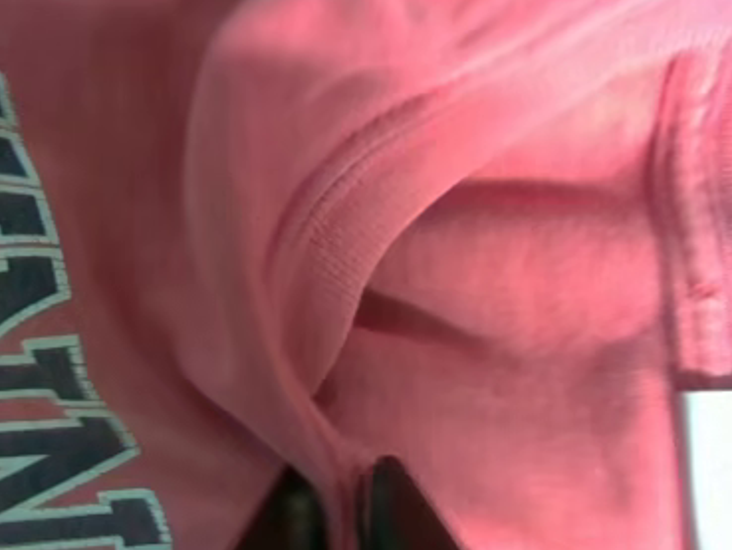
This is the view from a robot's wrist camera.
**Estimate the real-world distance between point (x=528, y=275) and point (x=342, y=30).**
~5.7 cm.

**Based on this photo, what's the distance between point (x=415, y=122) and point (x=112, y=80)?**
~6.5 cm.

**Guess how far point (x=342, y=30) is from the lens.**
~11.6 cm.

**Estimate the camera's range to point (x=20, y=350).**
~12.4 cm.

